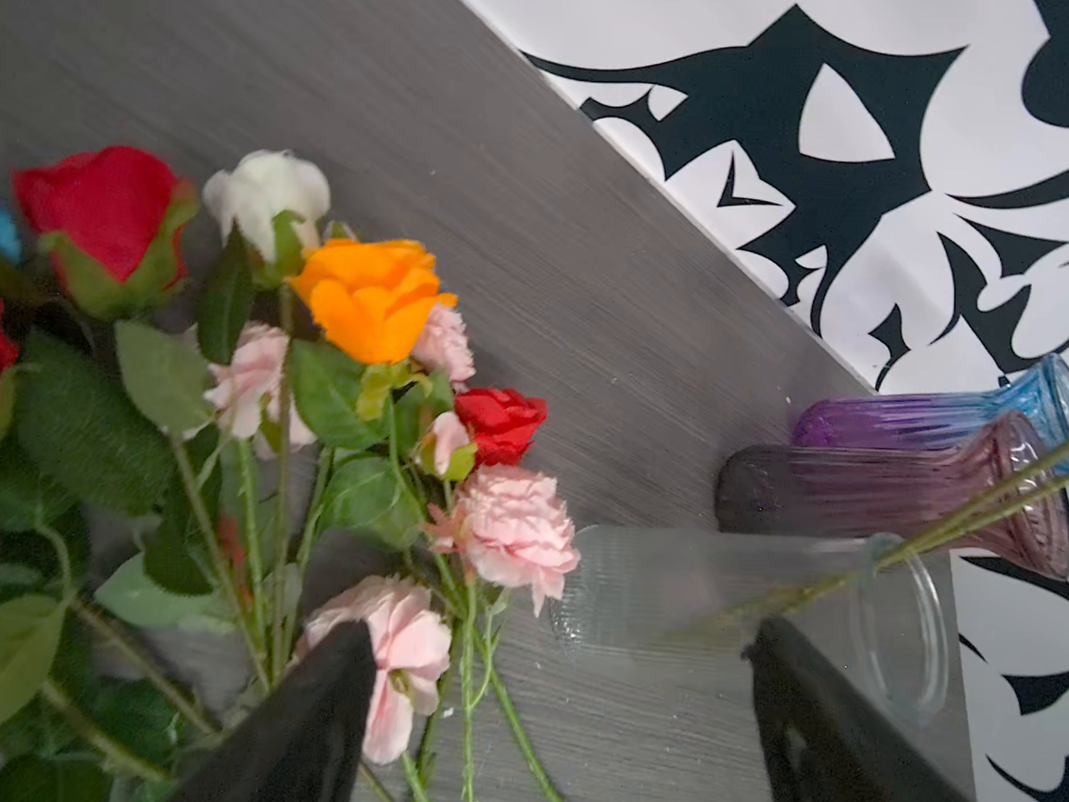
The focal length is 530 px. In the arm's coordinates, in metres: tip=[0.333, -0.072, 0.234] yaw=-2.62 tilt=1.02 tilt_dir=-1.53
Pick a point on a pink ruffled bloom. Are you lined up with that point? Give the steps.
Pink ruffled bloom: at (508, 526)
Where the gripper would land if lowered vertically: (283, 615)
Error right in the image ≈ 0.080 m
Error up in the image ≈ 0.036 m
Image right, in the arm's axes = (cos(yaw), sin(yaw)) = (cos(-2.62), sin(-2.62)) = (-0.867, -0.498)
Image up, in the arm's axes = (-sin(yaw), cos(yaw)) = (0.498, -0.867)
Move = error right × image right + error up × image up = 0.080 × (-0.867, -0.498) + 0.036 × (0.498, -0.867) = (-0.051, -0.071) m
New position = tip + move = (0.333, -0.072) + (-0.051, -0.071) = (0.282, -0.143) m
Distance to move = √((-0.051)² + (-0.071)²) = 0.087 m
Lined up (within 0.02 m)? 0.087 ≥ 0.02, so no
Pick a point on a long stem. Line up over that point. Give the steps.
Long stem: at (181, 454)
Where the gripper would land if lowered vertically: (283, 615)
Error right in the image ≈ -0.054 m
Error up in the image ≈ 0.058 m
Image right, in the arm's axes = (cos(yaw), sin(yaw)) = (cos(-2.62), sin(-2.62)) = (-0.867, -0.498)
Image up, in the arm's axes = (-sin(yaw), cos(yaw)) = (0.498, -0.867)
Move = error right × image right + error up × image up = -0.054 × (-0.867, -0.498) + 0.058 × (0.498, -0.867) = (0.076, -0.023) m
New position = tip + move = (0.333, -0.072) + (0.076, -0.023) = (0.409, -0.095) m
Distance to move = √(0.076² + (-0.023)²) = 0.079 m
Lined up before moving (within 0.02 m)? 0.079 ≥ 0.02, so no
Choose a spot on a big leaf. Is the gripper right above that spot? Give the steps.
Big leaf: at (6, 658)
Where the gripper would land if lowered vertically: (283, 615)
Error right in the image ≈ -0.086 m
Error up in the image ≈ -0.007 m
Image right, in the arm's axes = (cos(yaw), sin(yaw)) = (cos(-2.62), sin(-2.62)) = (-0.867, -0.498)
Image up, in the arm's axes = (-sin(yaw), cos(yaw)) = (0.498, -0.867)
Move = error right × image right + error up × image up = -0.086 × (-0.867, -0.498) + (-0.007) × (0.498, -0.867) = (0.071, 0.049) m
New position = tip + move = (0.333, -0.072) + (0.071, 0.049) = (0.404, -0.023) m
Distance to move = √(0.071² + 0.049²) = 0.086 m
Lined up (within 0.02 m)? 0.086 ≥ 0.02, so no
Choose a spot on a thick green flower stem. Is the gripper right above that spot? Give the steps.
Thick green flower stem: at (54, 695)
Where the gripper would land if lowered vertically: (283, 615)
Error right in the image ≈ -0.073 m
Error up in the image ≈ -0.020 m
Image right, in the arm's axes = (cos(yaw), sin(yaw)) = (cos(-2.62), sin(-2.62)) = (-0.867, -0.498)
Image up, in the arm's axes = (-sin(yaw), cos(yaw)) = (0.498, -0.867)
Move = error right × image right + error up × image up = -0.073 × (-0.867, -0.498) + (-0.020) × (0.498, -0.867) = (0.053, 0.054) m
New position = tip + move = (0.333, -0.072) + (0.053, 0.054) = (0.386, -0.018) m
Distance to move = √(0.053² + 0.054²) = 0.076 m
Lined up (within 0.02 m)? 0.076 ≥ 0.02, so no
